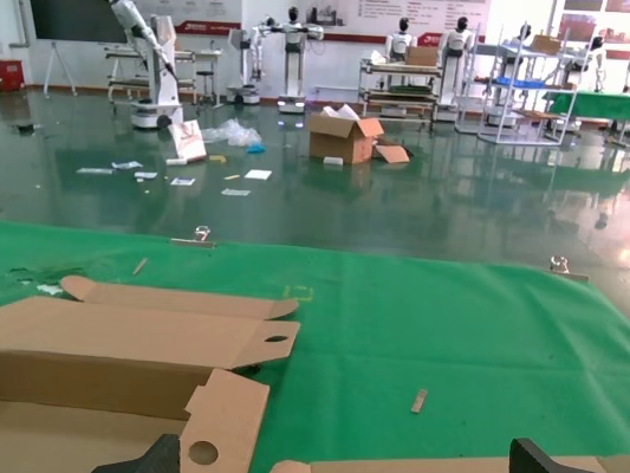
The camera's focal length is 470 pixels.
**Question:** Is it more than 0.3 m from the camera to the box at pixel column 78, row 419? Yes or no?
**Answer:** Yes

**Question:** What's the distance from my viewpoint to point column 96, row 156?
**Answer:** Roughly 3.78 m

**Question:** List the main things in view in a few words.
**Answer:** Cardboard boxes, green cloth, metal clips, robots, shelves, scattered litter

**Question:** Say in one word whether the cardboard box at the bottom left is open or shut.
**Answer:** Open

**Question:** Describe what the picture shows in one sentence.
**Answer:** A cardboard box sits on a green-covered surface in the foreground, with litter on a shiny green floor and several white robots and racks along the far wall.

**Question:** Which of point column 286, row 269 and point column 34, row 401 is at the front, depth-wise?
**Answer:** Point column 34, row 401

